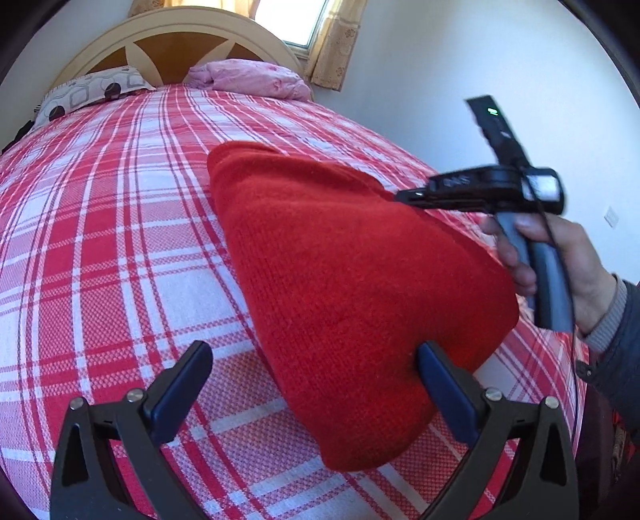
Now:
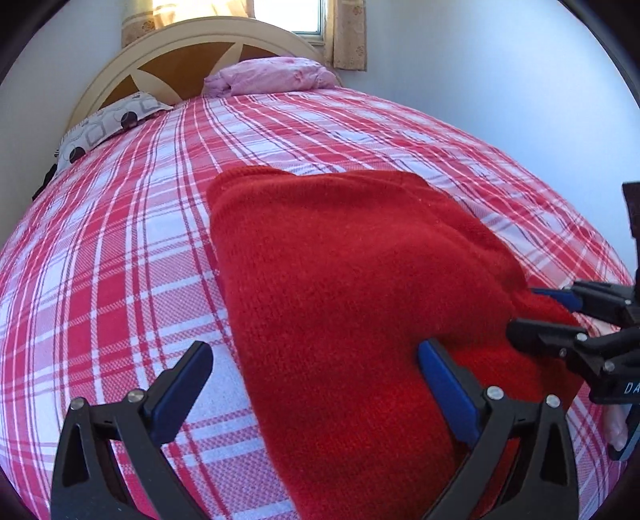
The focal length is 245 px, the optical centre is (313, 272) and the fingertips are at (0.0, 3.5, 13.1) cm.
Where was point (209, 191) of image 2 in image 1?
[210, 155]
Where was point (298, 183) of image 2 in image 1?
[291, 160]
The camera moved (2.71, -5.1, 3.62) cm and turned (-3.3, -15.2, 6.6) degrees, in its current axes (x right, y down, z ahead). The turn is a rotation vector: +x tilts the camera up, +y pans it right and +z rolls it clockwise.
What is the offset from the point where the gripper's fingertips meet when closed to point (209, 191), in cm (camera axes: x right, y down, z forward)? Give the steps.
Match in image 1: (210, 155)
Lens distortion: too large to triangulate
Estimated depth ≈ 18.6 cm
Right of the camera ≈ -8.7 cm
Down from the camera ≈ -6.9 cm
From the fingertips = (right, down, depth) − fingertips = (-8.7, -6.9, 18.6) − (0.0, 3.5, 13.1) = (-8.7, -10.4, 5.5) cm
Between the fingers? no
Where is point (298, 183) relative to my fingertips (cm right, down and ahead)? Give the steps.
Match in image 1: (291, 160)
Lens distortion: too large to triangulate
Estimated depth ≈ 16.3 cm
Right of the camera ≈ -1.0 cm
Down from the camera ≈ -6.3 cm
From the fingertips = (right, down, depth) − fingertips = (-1.0, -6.3, 16.3) − (0.0, 3.5, 13.1) = (-1.0, -9.8, 3.2) cm
Between the fingers? no
